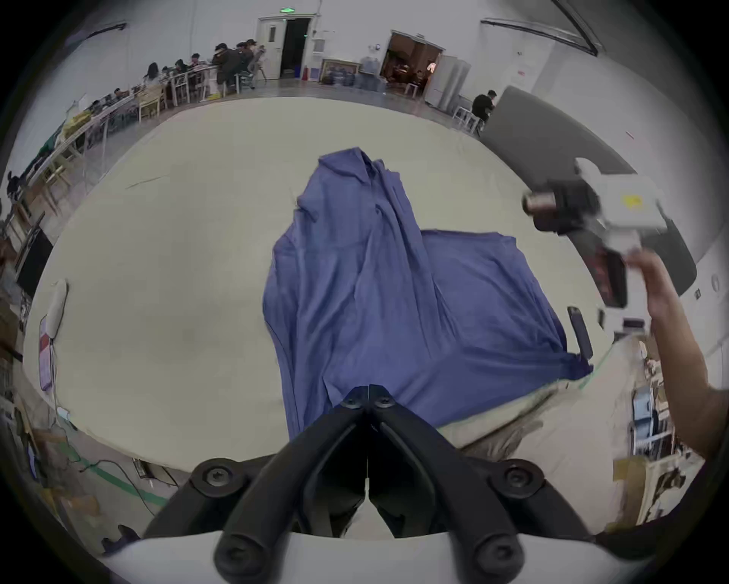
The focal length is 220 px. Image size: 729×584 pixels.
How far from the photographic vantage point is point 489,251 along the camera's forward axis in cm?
41.2

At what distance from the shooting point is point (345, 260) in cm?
30.6

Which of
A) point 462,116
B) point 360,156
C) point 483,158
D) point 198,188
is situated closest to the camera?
point 198,188

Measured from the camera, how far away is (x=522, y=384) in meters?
0.273

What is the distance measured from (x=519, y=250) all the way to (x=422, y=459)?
0.574m

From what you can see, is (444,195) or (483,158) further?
(483,158)

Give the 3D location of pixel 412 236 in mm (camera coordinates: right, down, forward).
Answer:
(86, -100, 372)

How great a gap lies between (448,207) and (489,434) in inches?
18.39

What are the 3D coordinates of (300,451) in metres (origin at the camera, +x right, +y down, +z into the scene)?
(-0.024, 0.058, 0.063)

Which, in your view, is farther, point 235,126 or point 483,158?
point 483,158

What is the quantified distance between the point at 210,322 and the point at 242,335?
0.160 ft

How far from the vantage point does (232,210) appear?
31.9cm

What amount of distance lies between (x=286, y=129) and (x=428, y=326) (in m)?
0.708

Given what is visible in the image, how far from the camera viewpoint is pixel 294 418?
0.192 meters

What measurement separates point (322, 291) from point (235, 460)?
229mm

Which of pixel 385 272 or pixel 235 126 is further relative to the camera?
pixel 235 126

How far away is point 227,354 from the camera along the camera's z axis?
0.212 m

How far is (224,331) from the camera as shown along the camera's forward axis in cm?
22.3

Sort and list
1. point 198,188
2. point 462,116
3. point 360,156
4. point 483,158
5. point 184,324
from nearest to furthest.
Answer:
point 184,324 → point 198,188 → point 360,156 → point 483,158 → point 462,116

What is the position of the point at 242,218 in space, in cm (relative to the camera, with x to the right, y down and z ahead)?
(-20.8, -12.6, 31.4)

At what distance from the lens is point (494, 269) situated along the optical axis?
38.8 centimetres

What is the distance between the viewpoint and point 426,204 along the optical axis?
0.447 meters

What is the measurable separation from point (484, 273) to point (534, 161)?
1.036 m
